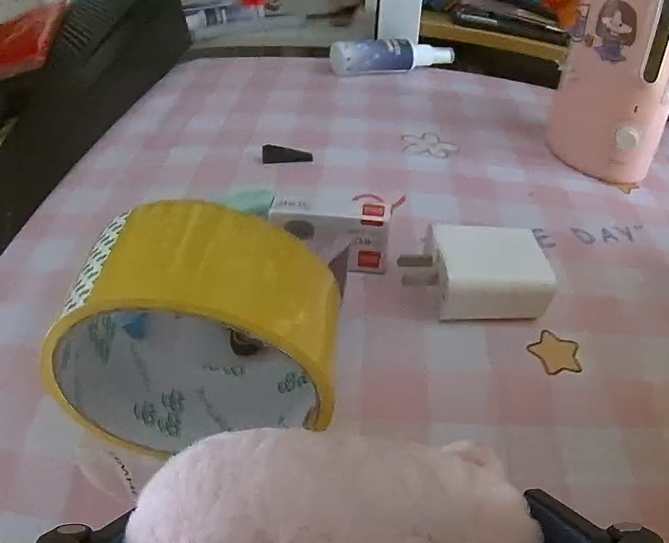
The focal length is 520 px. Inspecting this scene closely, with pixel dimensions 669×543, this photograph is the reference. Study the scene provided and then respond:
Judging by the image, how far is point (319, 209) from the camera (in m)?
0.237

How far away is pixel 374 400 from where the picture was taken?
0.637ft

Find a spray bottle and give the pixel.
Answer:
(391,56)

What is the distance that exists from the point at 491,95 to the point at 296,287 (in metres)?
0.375

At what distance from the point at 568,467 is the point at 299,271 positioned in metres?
0.124

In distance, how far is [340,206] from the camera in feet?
0.784

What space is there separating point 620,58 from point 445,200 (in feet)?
0.520

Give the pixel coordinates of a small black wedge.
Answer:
[284, 155]

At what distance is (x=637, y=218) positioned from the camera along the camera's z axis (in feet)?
1.009

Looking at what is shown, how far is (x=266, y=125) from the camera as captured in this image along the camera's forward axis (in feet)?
1.220

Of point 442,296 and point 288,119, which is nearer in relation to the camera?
point 442,296

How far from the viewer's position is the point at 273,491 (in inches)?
3.63

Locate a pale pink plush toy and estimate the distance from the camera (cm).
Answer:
(328, 531), 8.7 cm

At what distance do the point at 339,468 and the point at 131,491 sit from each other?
4.06 inches

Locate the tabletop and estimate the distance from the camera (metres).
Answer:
[489, 378], 0.204 metres

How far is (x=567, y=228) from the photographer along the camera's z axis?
290 millimetres

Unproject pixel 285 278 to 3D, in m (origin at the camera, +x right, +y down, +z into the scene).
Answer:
(-0.013, 0.002, 0.144)

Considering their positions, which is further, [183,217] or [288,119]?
[288,119]

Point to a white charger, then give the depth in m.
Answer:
(489, 274), 0.215 m

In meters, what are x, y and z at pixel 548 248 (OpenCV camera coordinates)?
(0.117, -0.016, 0.273)

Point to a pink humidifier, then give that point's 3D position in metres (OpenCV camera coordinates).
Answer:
(621,85), at (0.185, -0.133, 0.295)

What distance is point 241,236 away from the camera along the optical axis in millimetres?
144

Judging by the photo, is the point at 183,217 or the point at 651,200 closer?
the point at 183,217
